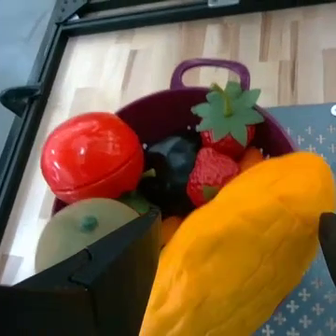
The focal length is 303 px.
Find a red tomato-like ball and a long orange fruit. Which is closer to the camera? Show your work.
Red tomato-like ball: at (92, 156), depth ≈ 16.0 cm
Long orange fruit: at (238, 247), depth ≈ 11.4 cm
Depths: 11.4 < 16.0
Closer to the camera: long orange fruit
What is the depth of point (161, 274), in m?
0.113
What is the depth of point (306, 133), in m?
0.249
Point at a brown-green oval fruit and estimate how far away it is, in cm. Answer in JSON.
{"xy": [85, 232], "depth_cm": 13.2}
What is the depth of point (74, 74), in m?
0.526
